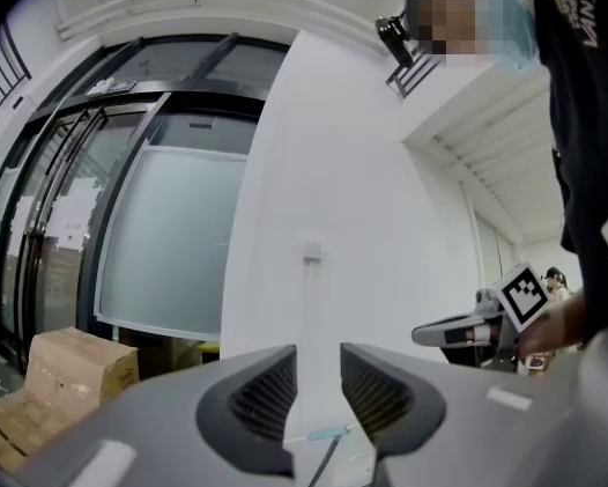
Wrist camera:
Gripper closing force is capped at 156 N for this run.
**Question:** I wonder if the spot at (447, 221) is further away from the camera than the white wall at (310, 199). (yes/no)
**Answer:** Yes.

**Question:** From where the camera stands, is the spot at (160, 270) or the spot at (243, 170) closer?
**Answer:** The spot at (160, 270).

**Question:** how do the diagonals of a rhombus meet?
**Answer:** They cross at right angles and bisect each other.

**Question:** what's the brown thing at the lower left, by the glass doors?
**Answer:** cardboard boxes

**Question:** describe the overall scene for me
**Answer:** The view looks up through a gripper's two dark ribbed jaws toward a tall white wall in a bright interior. On the left are dark-framed glass doors with a frosted panel and cardboard near the floor. On the right, a person in a dark top and a face mask stands close by with a handheld device carrying a black and white marker, and someone else is visible farther back.

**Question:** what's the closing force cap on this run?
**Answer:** 156 N

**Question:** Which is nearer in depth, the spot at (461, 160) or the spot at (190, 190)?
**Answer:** The spot at (190, 190).

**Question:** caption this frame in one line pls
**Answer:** A gripper camera view of a white-walled indoor space with dark-framed glass doors on the left and a person in dark clothes holding a device with a square marker on the right.

